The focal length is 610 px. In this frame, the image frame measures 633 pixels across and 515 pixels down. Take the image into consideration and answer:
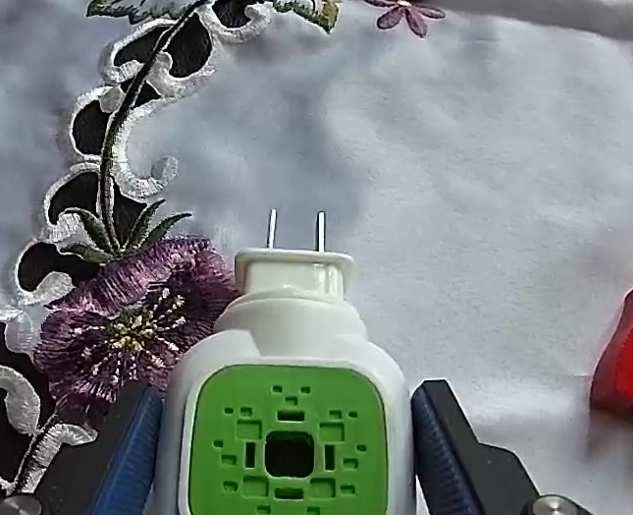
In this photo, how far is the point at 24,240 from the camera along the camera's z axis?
16.3 centimetres

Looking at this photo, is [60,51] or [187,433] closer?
[187,433]

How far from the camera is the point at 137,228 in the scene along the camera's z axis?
0.544 ft

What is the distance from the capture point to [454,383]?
0.493 feet

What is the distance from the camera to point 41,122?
0.18 metres

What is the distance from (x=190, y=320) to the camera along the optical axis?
155 millimetres

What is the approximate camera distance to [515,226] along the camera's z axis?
0.557ft

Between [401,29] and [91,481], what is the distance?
17.5 centimetres

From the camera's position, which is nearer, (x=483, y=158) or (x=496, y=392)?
(x=496, y=392)

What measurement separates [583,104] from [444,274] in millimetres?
85

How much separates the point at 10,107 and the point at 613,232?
0.20 meters

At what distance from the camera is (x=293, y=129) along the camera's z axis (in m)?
0.18

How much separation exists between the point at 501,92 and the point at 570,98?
1.02 inches

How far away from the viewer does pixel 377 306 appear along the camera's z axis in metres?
0.16

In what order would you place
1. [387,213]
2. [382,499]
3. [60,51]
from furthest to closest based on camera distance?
[60,51] > [387,213] > [382,499]

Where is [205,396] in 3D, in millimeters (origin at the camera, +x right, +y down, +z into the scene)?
(-20, 25, 107)

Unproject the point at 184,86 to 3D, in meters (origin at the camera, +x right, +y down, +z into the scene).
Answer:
(-0.043, -0.055, 0.187)

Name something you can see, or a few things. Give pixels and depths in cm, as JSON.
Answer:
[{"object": "embroidered cloth", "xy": [495, 97], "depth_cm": 18.9}]
